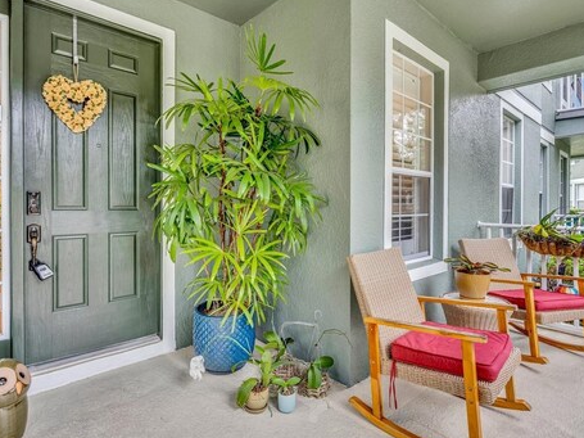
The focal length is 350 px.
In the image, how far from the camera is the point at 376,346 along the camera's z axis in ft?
6.18

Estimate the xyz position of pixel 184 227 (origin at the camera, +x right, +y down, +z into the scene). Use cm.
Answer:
(-66, 5, 212)

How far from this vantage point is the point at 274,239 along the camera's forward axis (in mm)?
2650

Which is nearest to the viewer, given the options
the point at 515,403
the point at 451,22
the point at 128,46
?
the point at 515,403

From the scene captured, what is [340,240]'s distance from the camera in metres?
2.31

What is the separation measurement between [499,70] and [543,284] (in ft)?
7.41

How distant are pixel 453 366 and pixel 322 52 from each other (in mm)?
2039

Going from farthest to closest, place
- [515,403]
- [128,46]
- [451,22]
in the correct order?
1. [451,22]
2. [128,46]
3. [515,403]

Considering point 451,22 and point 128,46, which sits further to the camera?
point 451,22

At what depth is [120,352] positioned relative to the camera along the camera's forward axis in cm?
246

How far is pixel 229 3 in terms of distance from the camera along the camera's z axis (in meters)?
2.70

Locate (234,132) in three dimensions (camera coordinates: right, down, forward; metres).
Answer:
(-0.40, -0.59, 2.37)

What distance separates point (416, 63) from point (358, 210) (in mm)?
1617

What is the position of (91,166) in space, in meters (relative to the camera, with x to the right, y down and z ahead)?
(-1.36, -0.36, 2.34)

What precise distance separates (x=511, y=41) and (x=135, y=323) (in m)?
4.28

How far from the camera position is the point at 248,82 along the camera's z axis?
2.33m

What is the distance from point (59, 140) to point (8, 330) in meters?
1.20

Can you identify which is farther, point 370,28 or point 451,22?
point 451,22

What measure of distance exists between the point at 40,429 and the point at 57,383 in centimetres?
43

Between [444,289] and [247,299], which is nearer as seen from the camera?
[247,299]

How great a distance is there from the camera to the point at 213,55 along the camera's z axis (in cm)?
288

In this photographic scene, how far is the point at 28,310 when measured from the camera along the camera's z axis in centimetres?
215

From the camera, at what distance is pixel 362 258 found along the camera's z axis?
84.5 inches
